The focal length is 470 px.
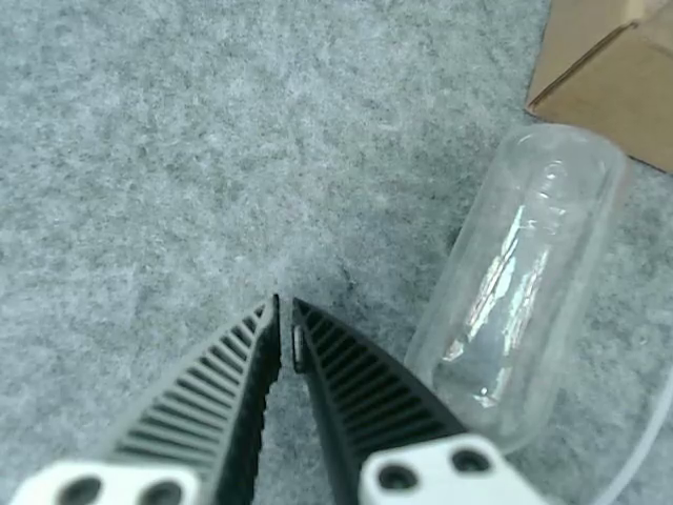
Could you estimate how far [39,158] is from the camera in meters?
0.160

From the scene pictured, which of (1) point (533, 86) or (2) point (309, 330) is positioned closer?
(2) point (309, 330)

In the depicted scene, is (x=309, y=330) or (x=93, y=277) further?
(x=93, y=277)

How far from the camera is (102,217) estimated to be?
0.520ft

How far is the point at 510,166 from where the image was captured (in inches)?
6.57

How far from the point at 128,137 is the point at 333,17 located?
0.293 feet

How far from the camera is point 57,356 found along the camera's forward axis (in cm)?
14.9

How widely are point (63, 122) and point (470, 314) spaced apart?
0.499 ft

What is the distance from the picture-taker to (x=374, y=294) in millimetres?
163

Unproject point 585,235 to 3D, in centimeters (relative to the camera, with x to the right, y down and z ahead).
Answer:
(8.3, -0.7, 16.0)

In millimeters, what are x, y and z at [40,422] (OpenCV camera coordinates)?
(-90, 50, 144)

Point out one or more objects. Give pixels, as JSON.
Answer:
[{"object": "bare bottle", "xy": [521, 285]}]

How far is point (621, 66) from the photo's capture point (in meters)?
0.141

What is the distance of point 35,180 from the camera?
0.520 ft

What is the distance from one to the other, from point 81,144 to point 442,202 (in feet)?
0.417

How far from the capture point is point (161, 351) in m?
0.152

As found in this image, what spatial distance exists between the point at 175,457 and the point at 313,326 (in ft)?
0.153

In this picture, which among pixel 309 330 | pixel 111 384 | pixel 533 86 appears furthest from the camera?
pixel 533 86
